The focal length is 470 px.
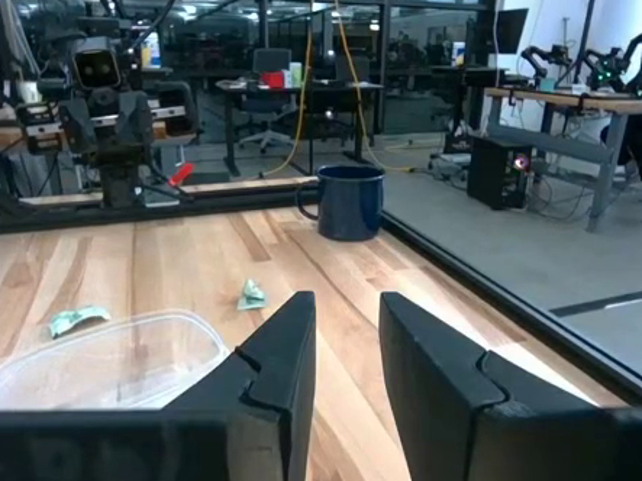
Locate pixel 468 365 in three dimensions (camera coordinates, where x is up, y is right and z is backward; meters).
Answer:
(-0.019, 0.022, -0.071)

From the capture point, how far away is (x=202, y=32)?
3887 mm

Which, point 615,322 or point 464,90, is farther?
point 464,90

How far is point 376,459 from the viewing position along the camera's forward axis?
30.8 cm

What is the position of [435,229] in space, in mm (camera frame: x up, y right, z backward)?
(67, 696, -2868)

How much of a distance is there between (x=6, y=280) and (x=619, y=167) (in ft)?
12.164

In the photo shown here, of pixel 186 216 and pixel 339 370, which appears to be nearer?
pixel 339 370

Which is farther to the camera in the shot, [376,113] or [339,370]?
[376,113]

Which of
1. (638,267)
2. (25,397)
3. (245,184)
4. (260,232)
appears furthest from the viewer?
(638,267)

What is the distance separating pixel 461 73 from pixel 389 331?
392.5 centimetres

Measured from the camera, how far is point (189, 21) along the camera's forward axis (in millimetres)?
3849

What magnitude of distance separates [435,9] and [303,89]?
1823 mm

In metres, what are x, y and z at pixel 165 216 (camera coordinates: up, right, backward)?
(0.037, -0.238, -0.719)

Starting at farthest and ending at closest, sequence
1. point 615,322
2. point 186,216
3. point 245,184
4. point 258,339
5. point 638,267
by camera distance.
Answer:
point 638,267 → point 615,322 → point 245,184 → point 186,216 → point 258,339

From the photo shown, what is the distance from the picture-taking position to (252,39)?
3993mm

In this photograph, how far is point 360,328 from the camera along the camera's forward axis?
44.8 centimetres

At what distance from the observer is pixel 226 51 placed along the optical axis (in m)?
3.959

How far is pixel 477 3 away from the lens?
14.906 feet

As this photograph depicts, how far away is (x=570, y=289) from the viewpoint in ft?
7.262

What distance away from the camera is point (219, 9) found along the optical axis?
3886 millimetres

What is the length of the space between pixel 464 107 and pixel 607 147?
4.991ft

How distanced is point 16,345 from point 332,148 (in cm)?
406.3

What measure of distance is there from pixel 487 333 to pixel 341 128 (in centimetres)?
373.4
